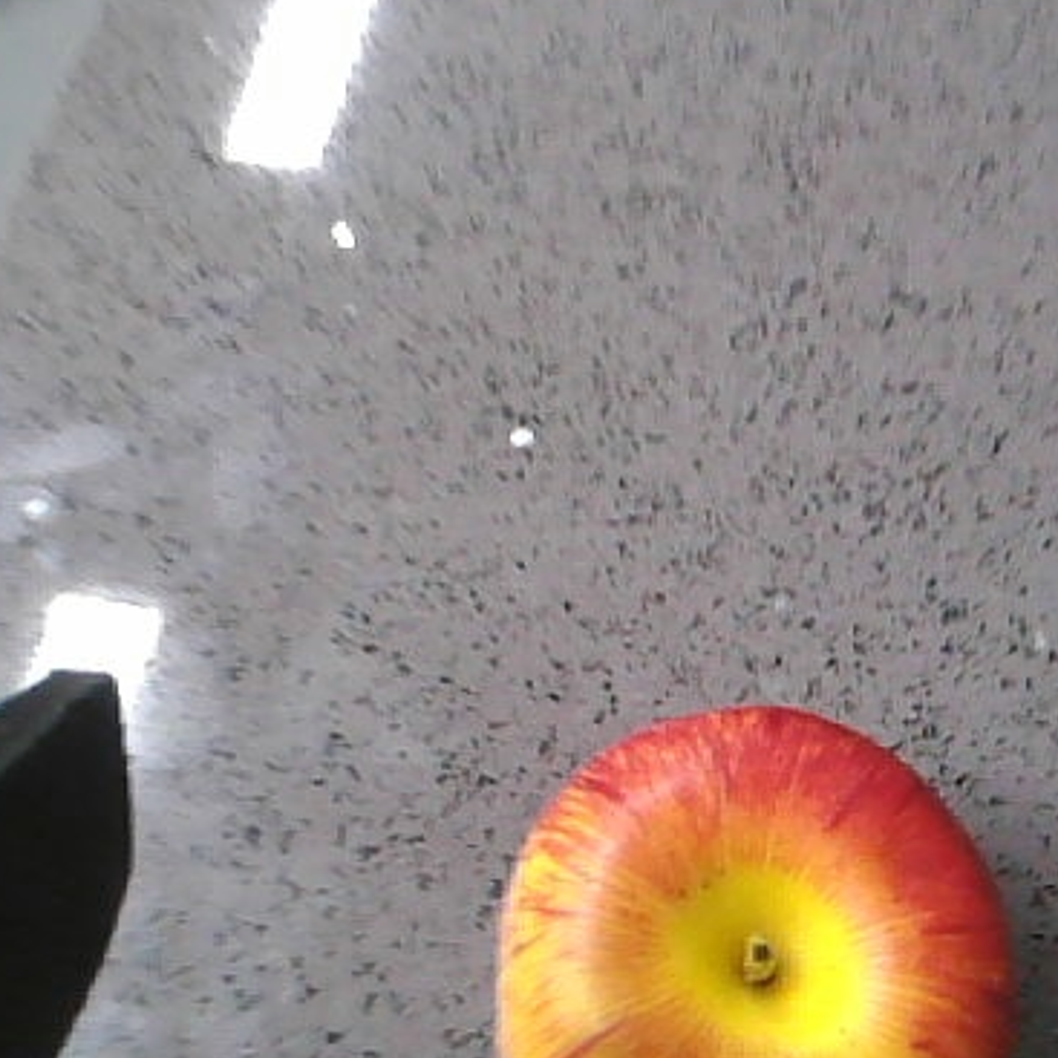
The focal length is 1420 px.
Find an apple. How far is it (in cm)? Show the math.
Pixel: (756, 967)
Opposite edges: (503, 934), (1007, 934)
Apparent size = 1007 - 503 = 504 px
Real size ≈ 6.8 cm
Depth = focal length * real size / apparent size = 1420 * 6.8 / 504 = 19.2 cm
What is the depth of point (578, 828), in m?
0.201
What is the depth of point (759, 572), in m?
0.279
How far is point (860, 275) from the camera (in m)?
0.311
